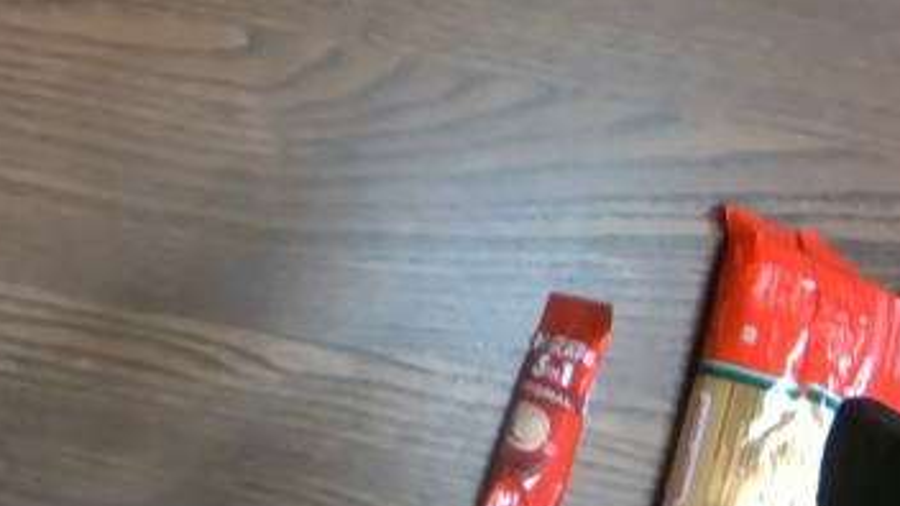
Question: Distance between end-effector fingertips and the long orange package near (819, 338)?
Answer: about 27.5 cm

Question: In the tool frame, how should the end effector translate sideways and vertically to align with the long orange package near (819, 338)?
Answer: 16.8 cm right, then 12.7 cm down

